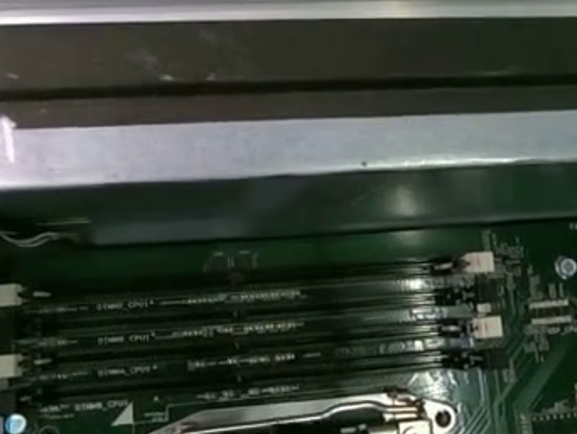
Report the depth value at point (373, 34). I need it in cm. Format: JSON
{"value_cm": 7.9}
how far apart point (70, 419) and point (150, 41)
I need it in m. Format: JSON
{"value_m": 0.167}
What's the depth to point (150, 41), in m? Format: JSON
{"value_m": 0.074}
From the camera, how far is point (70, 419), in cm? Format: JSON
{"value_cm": 20.9}
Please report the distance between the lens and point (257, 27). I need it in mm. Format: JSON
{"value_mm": 76}
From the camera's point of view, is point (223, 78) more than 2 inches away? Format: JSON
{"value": true}
